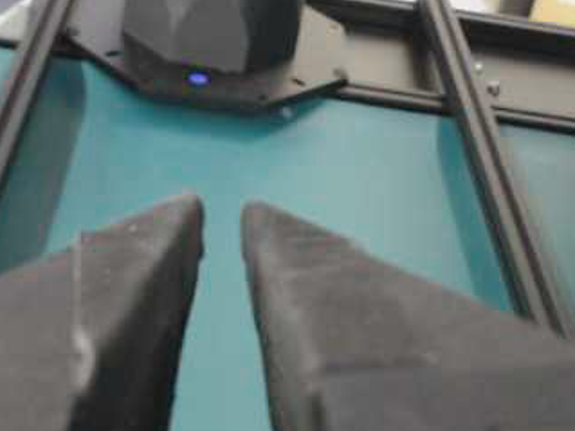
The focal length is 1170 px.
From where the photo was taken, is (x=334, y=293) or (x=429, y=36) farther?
(x=429, y=36)

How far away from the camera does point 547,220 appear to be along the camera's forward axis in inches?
30.07

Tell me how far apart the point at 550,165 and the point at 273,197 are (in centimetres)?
22.7

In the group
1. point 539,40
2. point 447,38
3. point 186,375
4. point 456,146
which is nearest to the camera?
point 186,375

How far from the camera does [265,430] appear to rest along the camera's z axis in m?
0.547

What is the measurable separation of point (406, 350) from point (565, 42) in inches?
37.77

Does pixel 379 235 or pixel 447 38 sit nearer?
pixel 379 235

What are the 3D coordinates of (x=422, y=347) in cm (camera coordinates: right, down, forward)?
(1.0, 1.0, 8.7)

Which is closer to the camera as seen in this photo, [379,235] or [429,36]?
[379,235]

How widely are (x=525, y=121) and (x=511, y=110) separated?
0.048 ft

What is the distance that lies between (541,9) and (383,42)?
59.76 inches

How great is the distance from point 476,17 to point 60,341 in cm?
94.5

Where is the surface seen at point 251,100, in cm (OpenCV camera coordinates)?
(-2.4, -7.8, 78.5)

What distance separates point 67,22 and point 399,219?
283mm

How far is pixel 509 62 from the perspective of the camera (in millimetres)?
973

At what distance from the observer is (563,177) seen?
819mm

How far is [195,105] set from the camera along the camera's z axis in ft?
2.578

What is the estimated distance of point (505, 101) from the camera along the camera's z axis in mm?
898

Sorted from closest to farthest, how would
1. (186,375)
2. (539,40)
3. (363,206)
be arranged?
1. (186,375)
2. (363,206)
3. (539,40)

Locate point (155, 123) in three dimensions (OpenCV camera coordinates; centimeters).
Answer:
(-8.7, -6.1, 76.8)

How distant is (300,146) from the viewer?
2.549 feet

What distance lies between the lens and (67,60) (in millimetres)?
818

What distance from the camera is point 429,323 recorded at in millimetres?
93
